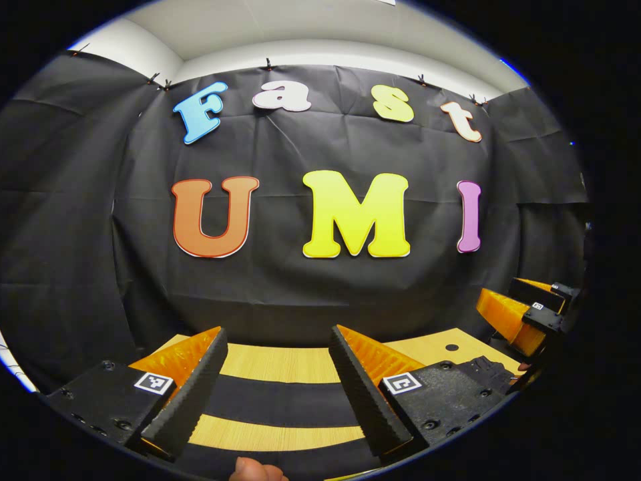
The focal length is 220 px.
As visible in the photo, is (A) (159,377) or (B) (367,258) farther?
(B) (367,258)

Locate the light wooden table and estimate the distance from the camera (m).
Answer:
(272, 364), 0.480 m

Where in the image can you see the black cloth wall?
(286, 294)

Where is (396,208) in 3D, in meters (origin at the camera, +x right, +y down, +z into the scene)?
(0.238, -0.112, 0.625)

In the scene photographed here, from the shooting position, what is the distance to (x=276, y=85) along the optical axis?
0.578 metres

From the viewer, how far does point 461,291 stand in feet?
2.212

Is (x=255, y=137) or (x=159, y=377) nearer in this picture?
(x=159, y=377)

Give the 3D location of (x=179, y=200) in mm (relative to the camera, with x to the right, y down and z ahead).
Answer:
(-436, -147, 556)

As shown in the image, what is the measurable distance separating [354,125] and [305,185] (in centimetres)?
30.6

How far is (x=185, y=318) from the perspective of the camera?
0.557 meters

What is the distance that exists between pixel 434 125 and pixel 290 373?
106.0 centimetres

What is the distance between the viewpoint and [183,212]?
1.827 ft

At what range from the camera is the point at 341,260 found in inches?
23.81

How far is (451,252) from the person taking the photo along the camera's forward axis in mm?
651

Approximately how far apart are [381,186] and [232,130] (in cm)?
52.4

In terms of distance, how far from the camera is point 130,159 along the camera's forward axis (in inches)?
20.40

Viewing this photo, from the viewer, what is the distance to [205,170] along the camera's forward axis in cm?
57.4

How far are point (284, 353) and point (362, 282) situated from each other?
1.093 feet
